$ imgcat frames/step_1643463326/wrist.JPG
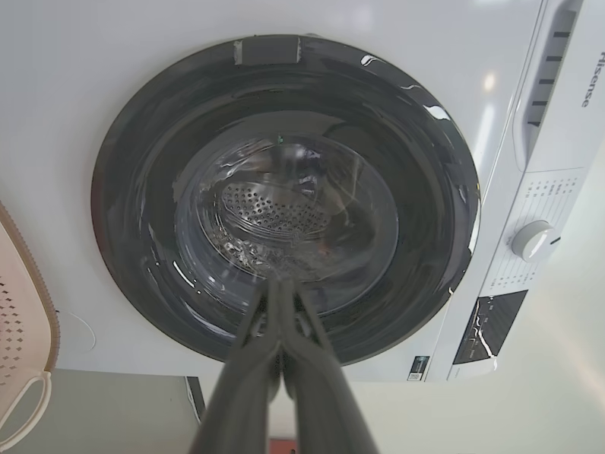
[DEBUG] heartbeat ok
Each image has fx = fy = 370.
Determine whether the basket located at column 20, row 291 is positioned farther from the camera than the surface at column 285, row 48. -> Yes
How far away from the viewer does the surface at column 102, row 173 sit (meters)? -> 0.477
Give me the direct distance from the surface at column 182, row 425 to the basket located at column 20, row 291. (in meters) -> 1.236
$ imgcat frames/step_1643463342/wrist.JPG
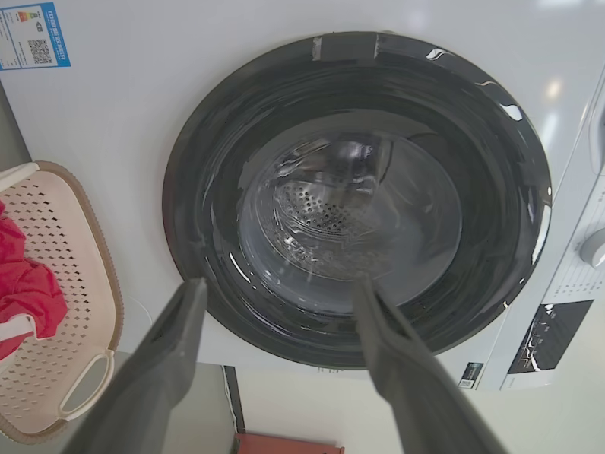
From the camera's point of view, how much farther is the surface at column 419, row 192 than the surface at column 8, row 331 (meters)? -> 0.144
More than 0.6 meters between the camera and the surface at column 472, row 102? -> No
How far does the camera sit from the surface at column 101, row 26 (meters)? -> 0.473
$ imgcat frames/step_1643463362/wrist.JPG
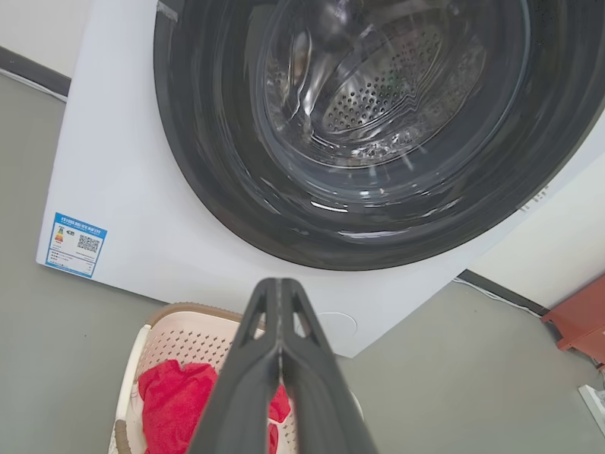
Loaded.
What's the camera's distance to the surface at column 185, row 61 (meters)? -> 0.397
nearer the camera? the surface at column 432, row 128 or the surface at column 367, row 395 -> surface at column 432, row 128
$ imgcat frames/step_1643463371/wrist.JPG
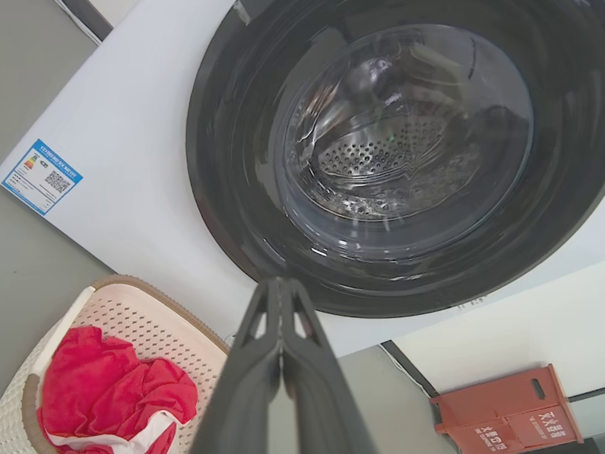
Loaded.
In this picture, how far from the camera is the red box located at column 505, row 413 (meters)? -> 1.683
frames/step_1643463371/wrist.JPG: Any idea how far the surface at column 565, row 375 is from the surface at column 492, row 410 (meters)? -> 0.383
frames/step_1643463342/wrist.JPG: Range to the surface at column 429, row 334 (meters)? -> 0.609
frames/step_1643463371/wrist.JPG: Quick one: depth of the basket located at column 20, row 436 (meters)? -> 0.322
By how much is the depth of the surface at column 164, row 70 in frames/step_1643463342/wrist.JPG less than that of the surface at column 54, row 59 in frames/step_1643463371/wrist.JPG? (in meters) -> 0.261
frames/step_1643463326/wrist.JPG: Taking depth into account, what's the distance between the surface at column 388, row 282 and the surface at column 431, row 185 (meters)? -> 0.170
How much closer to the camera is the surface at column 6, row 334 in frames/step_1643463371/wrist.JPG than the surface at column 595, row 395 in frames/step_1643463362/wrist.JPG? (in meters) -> 1.003
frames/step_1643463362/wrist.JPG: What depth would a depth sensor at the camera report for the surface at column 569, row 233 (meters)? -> 1.482
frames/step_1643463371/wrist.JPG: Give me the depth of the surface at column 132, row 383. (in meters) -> 0.496
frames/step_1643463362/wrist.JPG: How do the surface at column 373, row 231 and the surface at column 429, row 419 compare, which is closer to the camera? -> surface at column 373, row 231
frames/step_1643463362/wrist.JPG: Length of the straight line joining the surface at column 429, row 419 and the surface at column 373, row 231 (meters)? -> 0.570
